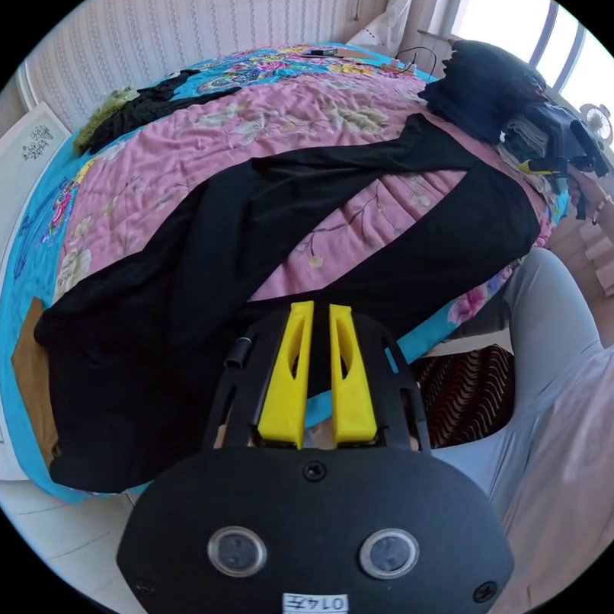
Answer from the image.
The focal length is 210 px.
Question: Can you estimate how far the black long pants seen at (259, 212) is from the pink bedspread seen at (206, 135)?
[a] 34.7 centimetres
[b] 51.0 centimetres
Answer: [a] 34.7 centimetres

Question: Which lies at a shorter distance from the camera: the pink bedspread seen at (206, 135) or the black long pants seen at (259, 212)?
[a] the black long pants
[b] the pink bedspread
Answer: [a] the black long pants

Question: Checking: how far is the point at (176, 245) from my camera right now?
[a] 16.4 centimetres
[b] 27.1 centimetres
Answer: [b] 27.1 centimetres

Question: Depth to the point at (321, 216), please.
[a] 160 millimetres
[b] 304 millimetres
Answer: [b] 304 millimetres

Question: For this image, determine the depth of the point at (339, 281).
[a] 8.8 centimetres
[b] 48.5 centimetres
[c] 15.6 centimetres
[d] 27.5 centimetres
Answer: [d] 27.5 centimetres

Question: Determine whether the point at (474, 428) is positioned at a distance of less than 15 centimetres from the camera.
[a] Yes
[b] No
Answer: [b] No

